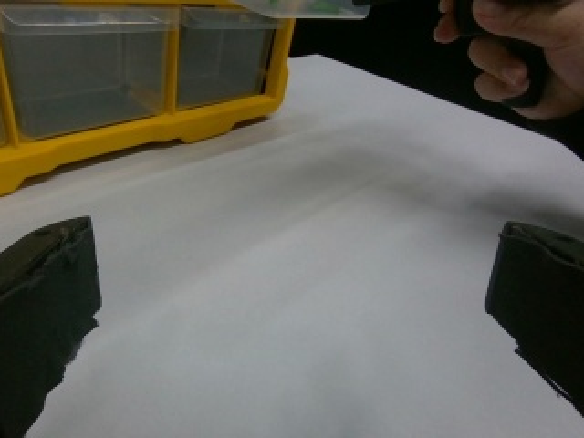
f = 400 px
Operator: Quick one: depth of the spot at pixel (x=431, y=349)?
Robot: It's roughly 213mm from the lens.
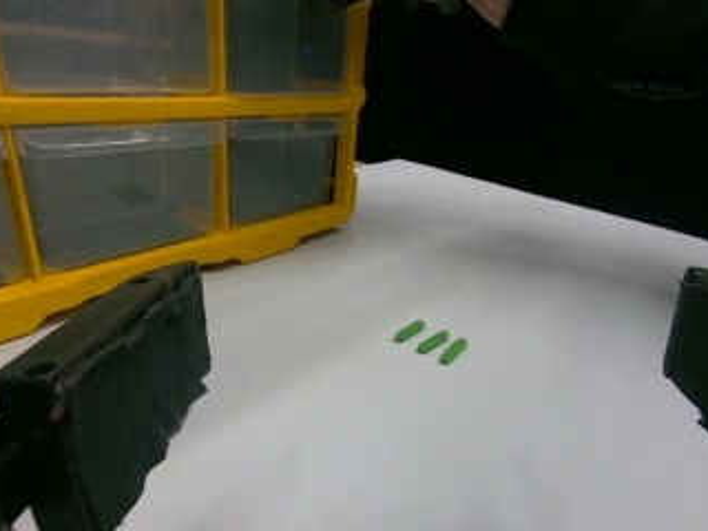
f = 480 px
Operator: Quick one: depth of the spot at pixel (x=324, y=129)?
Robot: It's roughly 391mm from the lens.
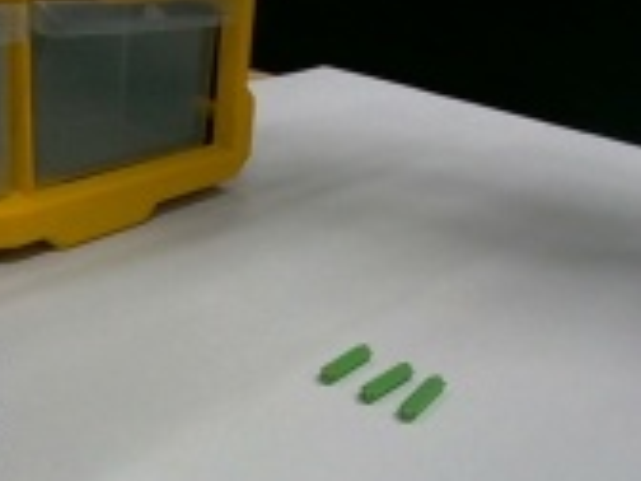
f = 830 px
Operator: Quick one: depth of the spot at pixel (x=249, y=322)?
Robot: It's roughly 326mm from the lens.
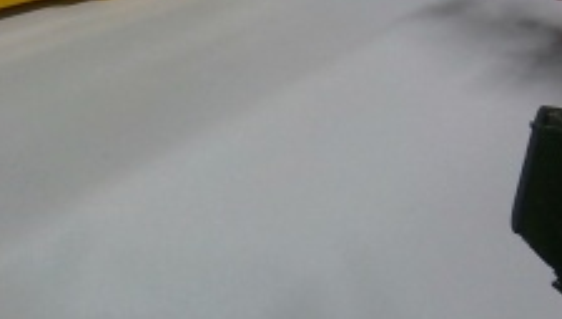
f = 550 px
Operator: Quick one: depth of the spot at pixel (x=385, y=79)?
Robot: It's roughly 335mm from the lens.
